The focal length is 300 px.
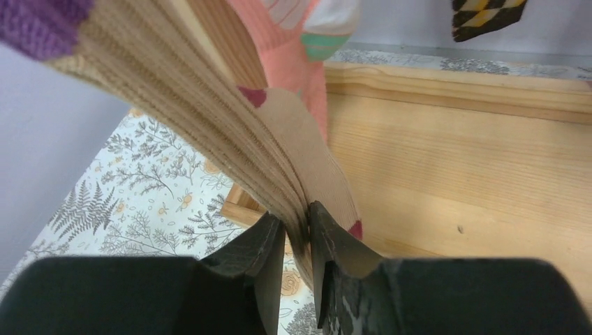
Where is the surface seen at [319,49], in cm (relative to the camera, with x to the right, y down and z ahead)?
(1.7, -10.1, 25.1)

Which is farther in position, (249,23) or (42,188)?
(42,188)

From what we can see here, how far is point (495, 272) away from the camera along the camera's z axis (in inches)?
1.27

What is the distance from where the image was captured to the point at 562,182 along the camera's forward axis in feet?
0.980

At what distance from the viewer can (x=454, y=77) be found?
1.136 ft

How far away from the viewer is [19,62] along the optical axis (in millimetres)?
446

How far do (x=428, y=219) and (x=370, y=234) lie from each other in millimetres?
63

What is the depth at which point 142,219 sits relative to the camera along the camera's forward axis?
16.90 inches

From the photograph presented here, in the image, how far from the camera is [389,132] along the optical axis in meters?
0.379

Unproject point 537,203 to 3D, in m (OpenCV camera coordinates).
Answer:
(0.237, 0.032, 0.296)

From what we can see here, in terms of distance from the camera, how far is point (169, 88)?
80 millimetres

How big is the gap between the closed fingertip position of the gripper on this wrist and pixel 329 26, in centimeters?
15.3

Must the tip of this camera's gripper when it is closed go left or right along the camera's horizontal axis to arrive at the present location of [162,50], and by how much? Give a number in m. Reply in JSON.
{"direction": "left", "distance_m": 0.034}

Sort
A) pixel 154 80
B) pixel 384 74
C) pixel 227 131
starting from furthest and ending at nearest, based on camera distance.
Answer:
1. pixel 384 74
2. pixel 227 131
3. pixel 154 80

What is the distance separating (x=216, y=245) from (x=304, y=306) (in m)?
0.134

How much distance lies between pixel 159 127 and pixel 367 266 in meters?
0.518

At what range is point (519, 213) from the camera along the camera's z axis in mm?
297

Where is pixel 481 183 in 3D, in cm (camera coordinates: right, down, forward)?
(19.5, 1.3, 32.0)

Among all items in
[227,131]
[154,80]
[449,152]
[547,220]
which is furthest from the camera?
[449,152]

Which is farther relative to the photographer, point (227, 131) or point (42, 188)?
point (42, 188)

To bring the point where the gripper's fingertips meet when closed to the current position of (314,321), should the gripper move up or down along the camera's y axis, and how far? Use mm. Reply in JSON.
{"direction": "down", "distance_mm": 136}

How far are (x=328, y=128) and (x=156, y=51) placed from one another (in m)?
0.344

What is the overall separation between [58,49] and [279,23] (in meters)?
0.168

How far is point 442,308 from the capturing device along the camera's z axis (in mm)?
30

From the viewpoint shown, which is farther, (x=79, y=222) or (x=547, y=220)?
(x=79, y=222)

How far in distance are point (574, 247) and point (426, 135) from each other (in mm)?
174

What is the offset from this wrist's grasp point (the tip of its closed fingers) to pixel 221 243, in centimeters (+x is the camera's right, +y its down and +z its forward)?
(-9.6, 7.3, 22.7)
